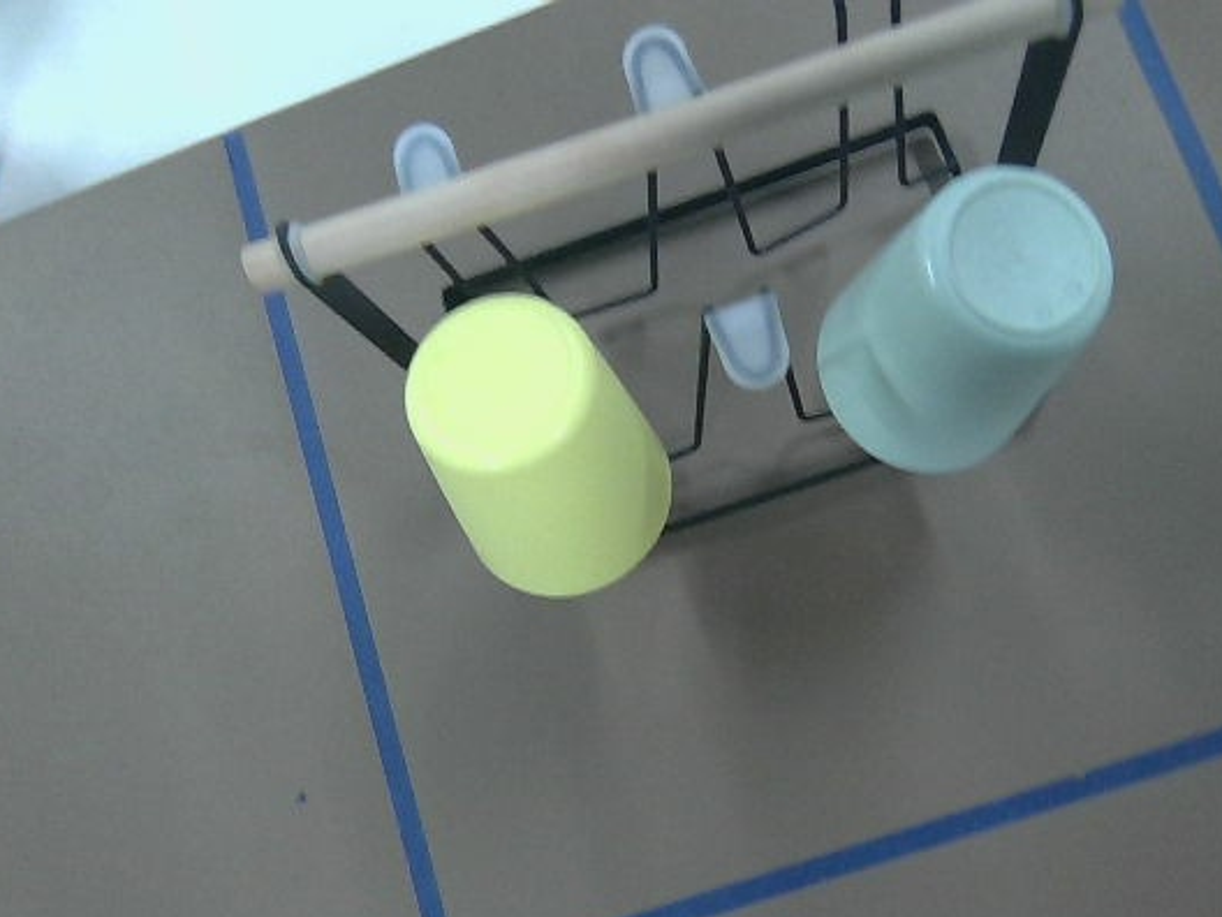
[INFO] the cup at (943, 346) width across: 6 cm
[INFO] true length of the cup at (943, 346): 9 cm
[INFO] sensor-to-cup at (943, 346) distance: 29 cm
